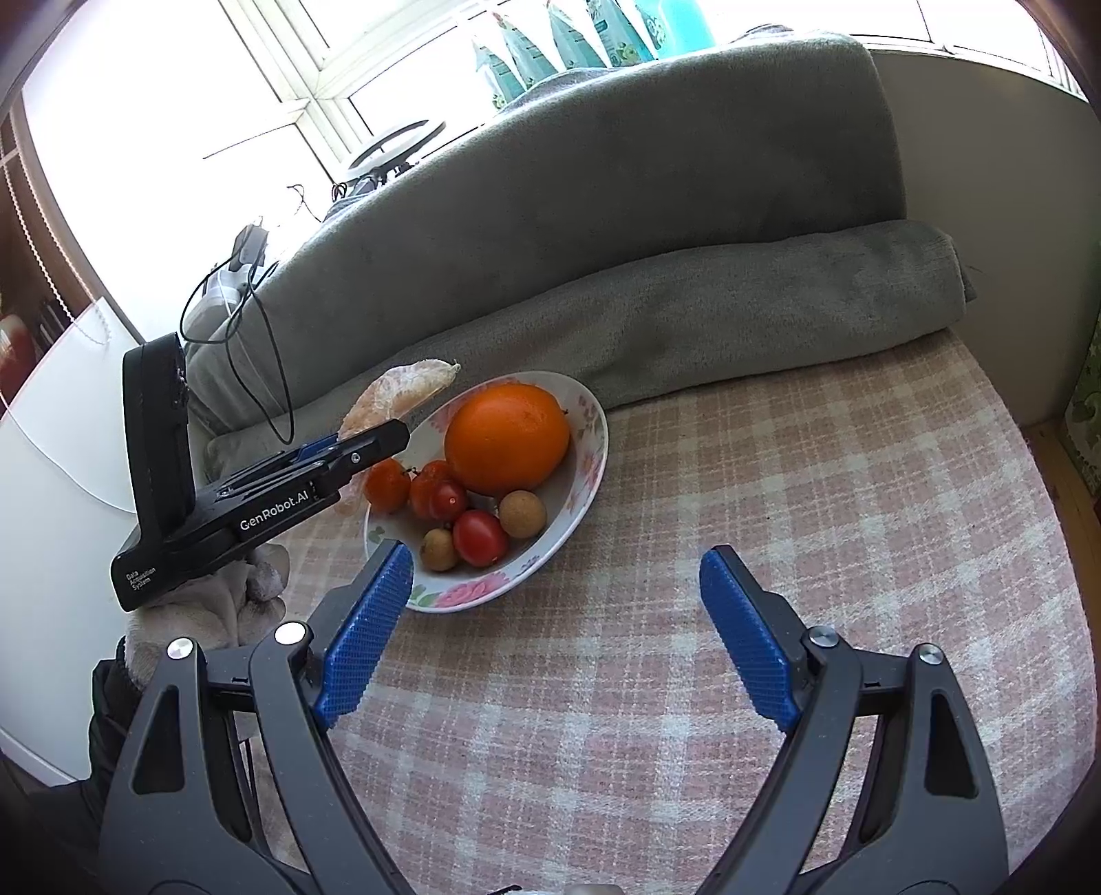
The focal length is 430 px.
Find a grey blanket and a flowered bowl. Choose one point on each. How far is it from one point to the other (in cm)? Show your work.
Grey blanket: at (647, 328), depth ~ 25.6 cm
Flowered bowl: at (571, 486), depth ~ 23.3 cm
Offset in the image plane ~ 10.7 cm
Depth offset = 25.6 - 23.3 = 2.3 cm
Straight-line distance = sqrt(offset in the image plane**2 + depth offset**2) = sqrt(10.7**2 + 2.3**2) = 10.9 cm
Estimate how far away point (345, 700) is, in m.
0.064
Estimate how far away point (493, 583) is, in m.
0.202
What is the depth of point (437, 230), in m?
0.263
